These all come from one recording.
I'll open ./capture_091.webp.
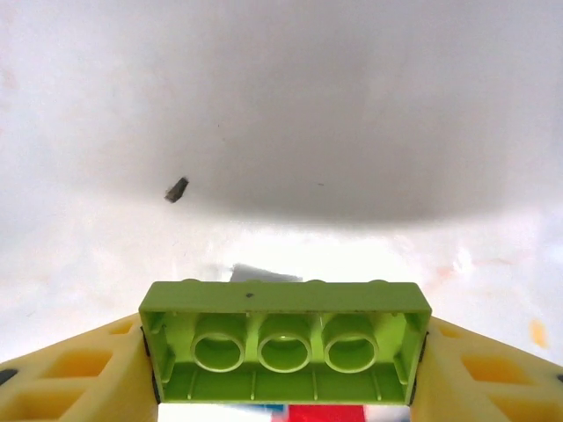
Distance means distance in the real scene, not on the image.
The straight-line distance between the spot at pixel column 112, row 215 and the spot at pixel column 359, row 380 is 10 centimeters.
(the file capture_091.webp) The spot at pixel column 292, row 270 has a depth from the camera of 13 centimeters.
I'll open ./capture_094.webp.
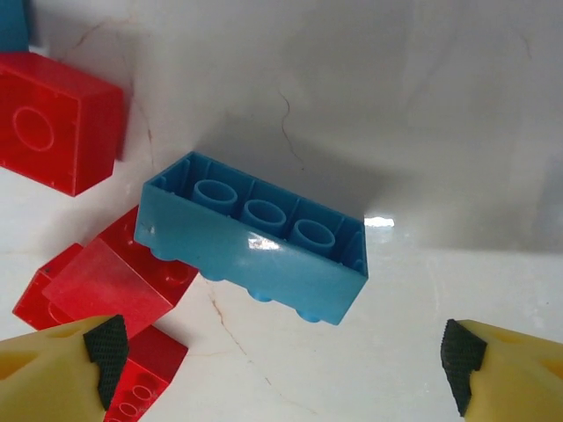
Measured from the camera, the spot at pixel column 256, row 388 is 16 centimeters away.
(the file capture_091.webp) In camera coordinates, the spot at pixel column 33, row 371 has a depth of 6 centimeters.
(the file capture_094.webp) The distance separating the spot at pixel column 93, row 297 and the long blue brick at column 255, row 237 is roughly 6 centimeters.
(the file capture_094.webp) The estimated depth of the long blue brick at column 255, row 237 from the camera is 9 centimeters.
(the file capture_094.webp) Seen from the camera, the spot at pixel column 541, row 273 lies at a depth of 11 centimeters.
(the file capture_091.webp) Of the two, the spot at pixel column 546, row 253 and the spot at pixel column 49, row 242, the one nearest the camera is the spot at pixel column 546, row 253.
